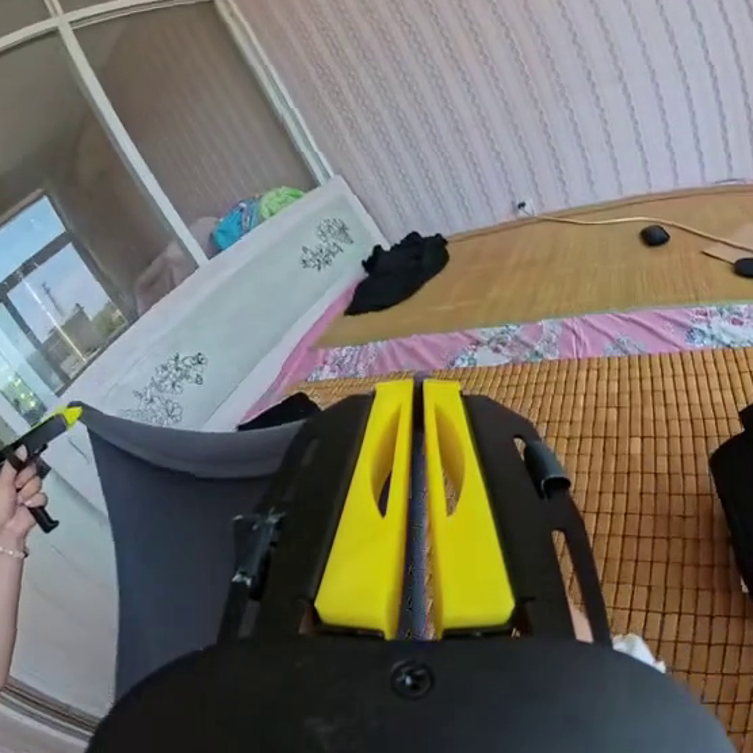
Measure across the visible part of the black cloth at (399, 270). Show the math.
Actual size: about 44.2 cm
Endpoints: (355, 289), (447, 250)
Size in the image = sqrt((447 - 355)^2 + (289 - 250)^2) = 100 px
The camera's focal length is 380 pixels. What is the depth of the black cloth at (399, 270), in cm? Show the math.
Depth = focal length * actual size / size in the image = 380 * 44.2 / 100 = 168.0 cm
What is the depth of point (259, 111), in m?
1.645
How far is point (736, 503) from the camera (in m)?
0.347
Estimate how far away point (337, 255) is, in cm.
176.4
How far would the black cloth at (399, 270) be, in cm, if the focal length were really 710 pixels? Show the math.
Depth = focal length * actual size / size in the image = 710 * 44.2 / 100 = 313.8 cm
